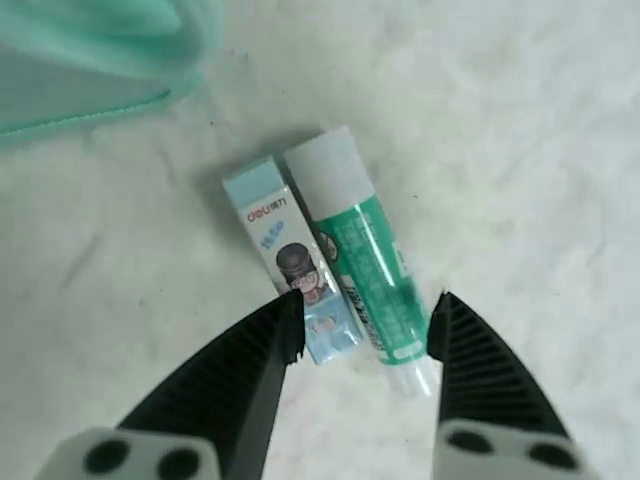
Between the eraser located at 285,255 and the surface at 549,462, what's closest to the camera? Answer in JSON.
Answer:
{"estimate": "surface at 549,462"}
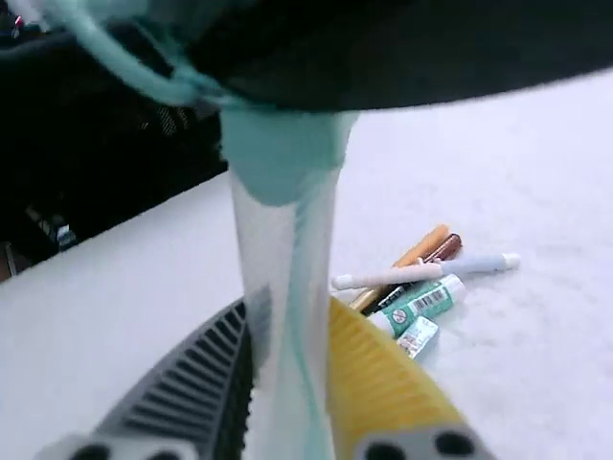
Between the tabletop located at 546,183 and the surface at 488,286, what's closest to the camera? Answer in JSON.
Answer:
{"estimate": "surface at 488,286"}
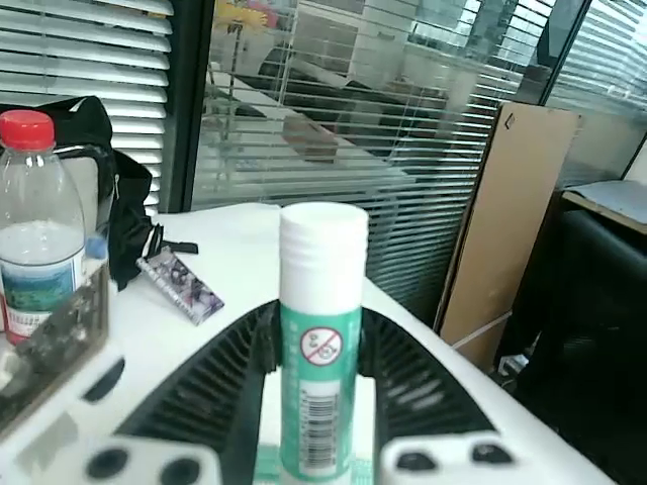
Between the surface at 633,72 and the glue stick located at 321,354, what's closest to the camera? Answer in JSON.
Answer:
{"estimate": "glue stick located at 321,354"}
